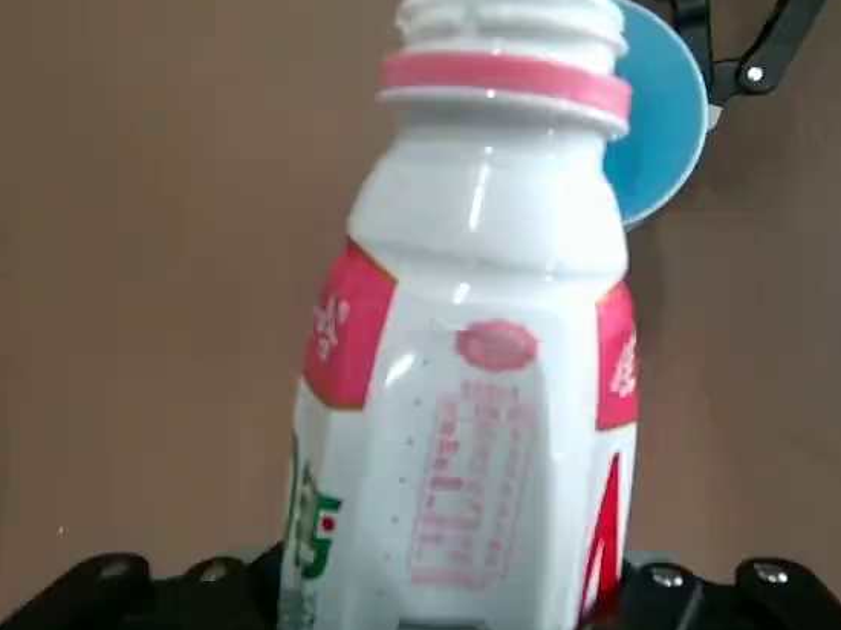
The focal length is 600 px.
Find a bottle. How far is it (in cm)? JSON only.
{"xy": [485, 399], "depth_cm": 8.5}
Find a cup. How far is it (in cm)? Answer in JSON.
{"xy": [665, 109], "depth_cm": 18.1}
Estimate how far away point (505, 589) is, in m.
0.09
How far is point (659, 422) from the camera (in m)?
0.24
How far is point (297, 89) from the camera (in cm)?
26.5
